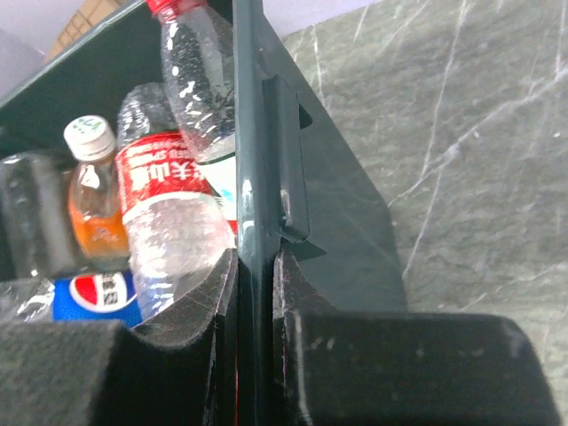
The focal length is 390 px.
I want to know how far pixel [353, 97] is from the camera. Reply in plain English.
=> The camera's distance to pixel [353, 97] comes out to 55.4 cm.
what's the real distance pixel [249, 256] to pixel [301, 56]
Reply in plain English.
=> In the real scene, pixel [249, 256] and pixel [301, 56] are separated by 57.0 cm, point to point.
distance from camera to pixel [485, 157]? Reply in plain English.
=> The camera's distance to pixel [485, 157] comes out to 43.8 cm.
